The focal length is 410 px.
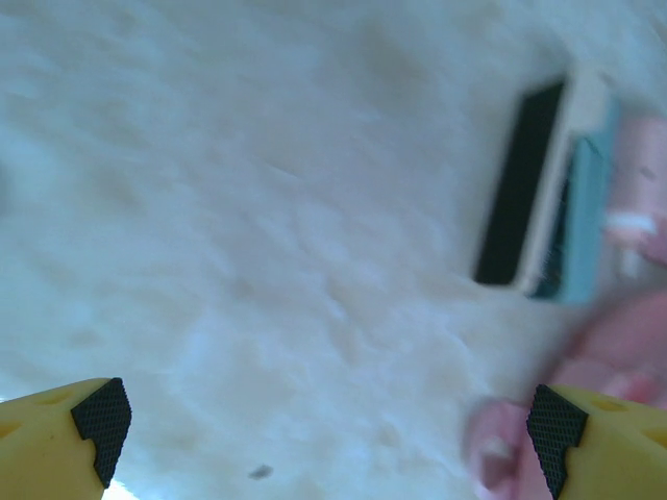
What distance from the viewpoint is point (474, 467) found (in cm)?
25.9

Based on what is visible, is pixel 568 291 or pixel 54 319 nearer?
pixel 54 319

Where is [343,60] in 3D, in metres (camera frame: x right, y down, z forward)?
(0.010, -0.114, 0.241)

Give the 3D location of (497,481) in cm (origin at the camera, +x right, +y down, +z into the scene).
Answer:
(10.7, 14.3, 25.3)

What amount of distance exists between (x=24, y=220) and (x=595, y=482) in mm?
229

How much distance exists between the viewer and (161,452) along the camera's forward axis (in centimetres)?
20.4

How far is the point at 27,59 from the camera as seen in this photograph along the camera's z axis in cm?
19.1

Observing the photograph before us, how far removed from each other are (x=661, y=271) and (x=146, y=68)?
0.386 meters

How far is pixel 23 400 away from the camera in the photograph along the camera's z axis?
0.257ft

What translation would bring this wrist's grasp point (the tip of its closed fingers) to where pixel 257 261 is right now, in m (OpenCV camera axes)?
(-0.038, -0.030, 0.128)

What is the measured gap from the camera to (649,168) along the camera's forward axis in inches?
9.59

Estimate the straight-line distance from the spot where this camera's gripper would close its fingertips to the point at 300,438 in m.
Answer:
0.149

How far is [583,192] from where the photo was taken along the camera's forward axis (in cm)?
24.7

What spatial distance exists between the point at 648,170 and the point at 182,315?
281 millimetres

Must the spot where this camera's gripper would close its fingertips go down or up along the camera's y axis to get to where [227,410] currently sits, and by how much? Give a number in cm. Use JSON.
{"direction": "down", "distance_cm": 4.8}

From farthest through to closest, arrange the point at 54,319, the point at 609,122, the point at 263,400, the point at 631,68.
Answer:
the point at 631,68 → the point at 609,122 → the point at 263,400 → the point at 54,319

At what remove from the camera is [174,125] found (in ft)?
0.691

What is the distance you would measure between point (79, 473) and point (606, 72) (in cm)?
38.9

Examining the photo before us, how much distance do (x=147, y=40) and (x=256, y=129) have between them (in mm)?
70

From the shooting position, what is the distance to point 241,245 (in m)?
0.219

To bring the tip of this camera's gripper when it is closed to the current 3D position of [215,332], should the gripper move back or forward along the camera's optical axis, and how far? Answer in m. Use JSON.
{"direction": "forward", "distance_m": 0.120}

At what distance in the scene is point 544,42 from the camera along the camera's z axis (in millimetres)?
289

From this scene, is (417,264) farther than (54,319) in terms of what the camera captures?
Yes

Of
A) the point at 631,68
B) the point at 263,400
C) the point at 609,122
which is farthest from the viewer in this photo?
the point at 631,68

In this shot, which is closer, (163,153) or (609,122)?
(163,153)

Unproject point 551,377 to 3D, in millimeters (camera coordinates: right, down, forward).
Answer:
(156, 86, 281)
